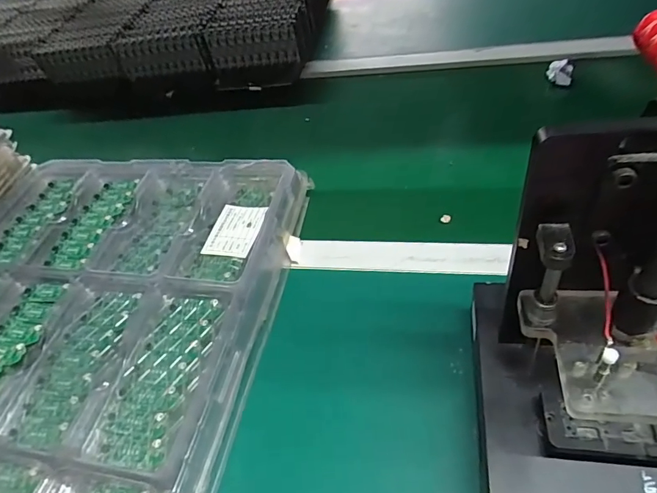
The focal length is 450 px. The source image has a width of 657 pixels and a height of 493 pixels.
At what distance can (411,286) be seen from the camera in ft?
1.475

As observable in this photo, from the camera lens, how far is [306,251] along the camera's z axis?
511mm

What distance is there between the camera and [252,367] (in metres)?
0.424

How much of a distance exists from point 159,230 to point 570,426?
18.02 inches

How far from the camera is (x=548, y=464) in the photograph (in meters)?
0.288

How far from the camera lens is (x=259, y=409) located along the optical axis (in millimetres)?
426

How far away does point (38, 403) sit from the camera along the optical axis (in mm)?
409

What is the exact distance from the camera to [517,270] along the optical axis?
28.0cm

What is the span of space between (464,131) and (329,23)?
0.484 meters

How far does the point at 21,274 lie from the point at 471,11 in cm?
86.7

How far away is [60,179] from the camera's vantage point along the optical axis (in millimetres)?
643

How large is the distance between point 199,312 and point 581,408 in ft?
1.104

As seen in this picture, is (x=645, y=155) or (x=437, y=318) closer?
(x=645, y=155)

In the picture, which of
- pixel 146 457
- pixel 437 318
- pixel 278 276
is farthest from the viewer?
pixel 278 276

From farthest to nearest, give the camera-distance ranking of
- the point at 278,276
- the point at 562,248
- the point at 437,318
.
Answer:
the point at 278,276, the point at 437,318, the point at 562,248

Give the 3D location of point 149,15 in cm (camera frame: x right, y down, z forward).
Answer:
(-34.1, -43.9, 85.8)

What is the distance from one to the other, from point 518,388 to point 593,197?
154 mm

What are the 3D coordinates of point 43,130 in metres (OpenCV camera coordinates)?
(-0.552, -0.225, 0.874)

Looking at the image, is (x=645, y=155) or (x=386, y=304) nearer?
(x=645, y=155)

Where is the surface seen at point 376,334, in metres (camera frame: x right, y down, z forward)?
(0.047, 0.086, 0.444)

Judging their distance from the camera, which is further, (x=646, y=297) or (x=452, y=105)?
(x=452, y=105)

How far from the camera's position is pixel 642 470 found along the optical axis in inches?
10.77

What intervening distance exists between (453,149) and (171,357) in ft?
1.451
